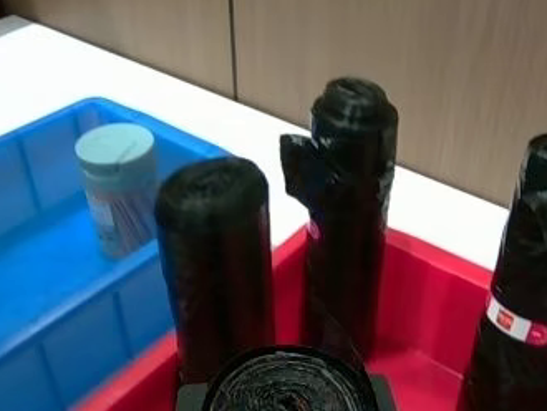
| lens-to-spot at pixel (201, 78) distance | 652 mm |
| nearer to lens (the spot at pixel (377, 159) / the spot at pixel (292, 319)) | the spot at pixel (377, 159) |
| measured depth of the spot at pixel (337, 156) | 291 mm |
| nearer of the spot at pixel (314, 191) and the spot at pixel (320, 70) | the spot at pixel (314, 191) |
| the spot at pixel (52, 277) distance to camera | 433 mm |
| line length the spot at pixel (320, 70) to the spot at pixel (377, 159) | 274 mm |
